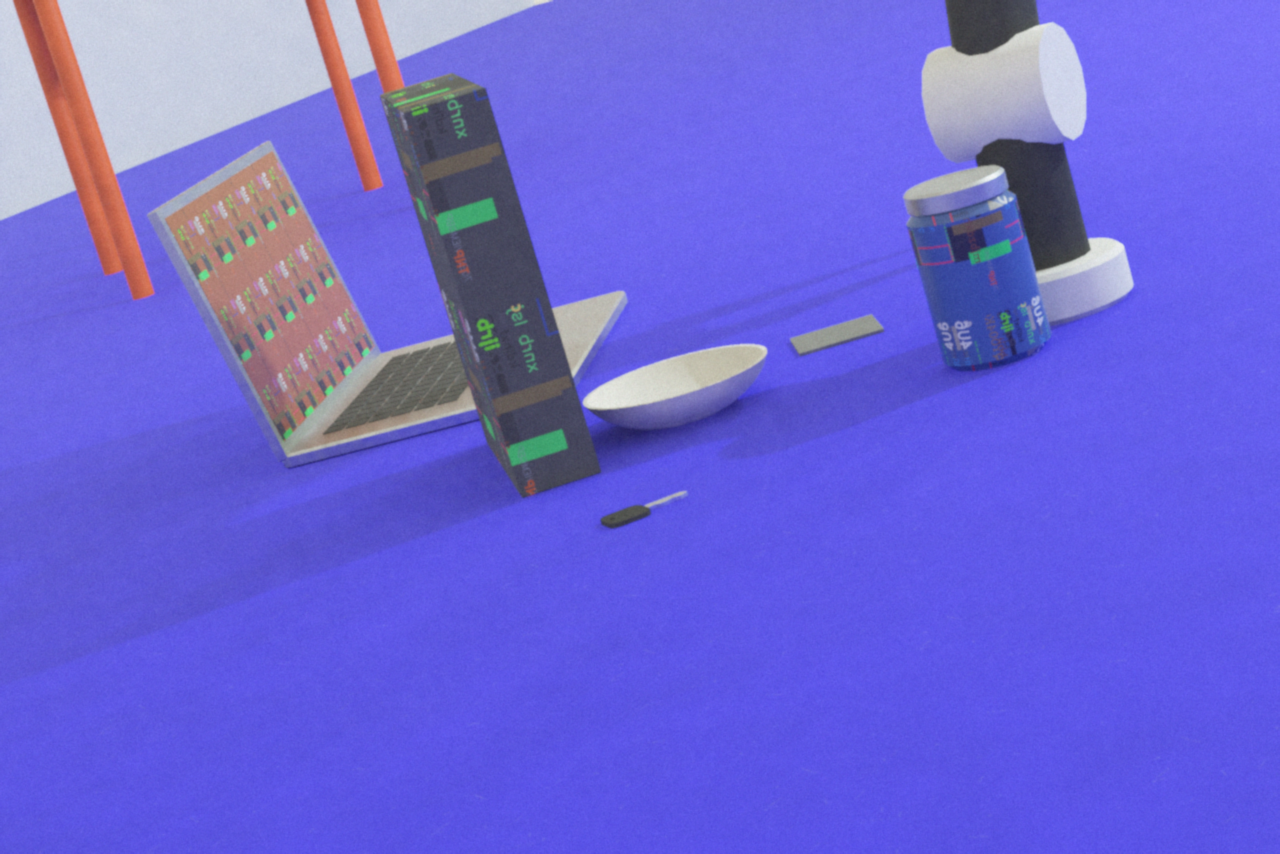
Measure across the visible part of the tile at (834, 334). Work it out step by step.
Physical span ≈ 6.4 cm
Edges: (794, 347), (878, 322)
Apparent span = √((878 - 794)² + (347 - 322)²) = 88 px
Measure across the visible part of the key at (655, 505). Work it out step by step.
Physical span ≈ 5.7 cm
Edges: (602, 525), (687, 493)
Apparent span = √((687 - 602)² + (525 - 493)²) = 91 px
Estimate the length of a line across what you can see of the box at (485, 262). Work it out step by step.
Physical span ≈ 29.5 cm
Edges: (429, 80), (554, 487)
Apparent span = √((554 - 429)² + (487 - 80)²) = 426 px
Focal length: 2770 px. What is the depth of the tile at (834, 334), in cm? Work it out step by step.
Depth = focal length × physical span / apparent span = 2770 × 6.4 / 88 = 201.5 cm
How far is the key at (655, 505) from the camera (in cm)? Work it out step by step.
Depth = focal length × physical span / apparent span = 2770 × 5.7 / 91 = 173.5 cm
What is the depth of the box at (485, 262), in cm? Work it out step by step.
Depth = focal length × physical span / apparent span = 2770 × 29.5 / 426 = 191.8 cm
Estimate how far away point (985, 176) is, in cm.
177.3
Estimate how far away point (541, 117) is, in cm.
419.8
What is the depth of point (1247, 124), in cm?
239.2
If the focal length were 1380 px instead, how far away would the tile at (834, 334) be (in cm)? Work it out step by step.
Depth = focal length × physical span / apparent span = 1380 × 6.4 / 88 = 100.4 cm
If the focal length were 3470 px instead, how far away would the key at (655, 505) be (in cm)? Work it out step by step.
Depth = focal length × physical span / apparent span = 3470 × 5.7 / 91 = 217.4 cm
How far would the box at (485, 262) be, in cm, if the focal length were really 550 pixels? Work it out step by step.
Depth = focal length × physical span / apparent span = 550 × 29.5 / 426 = 38.1 cm
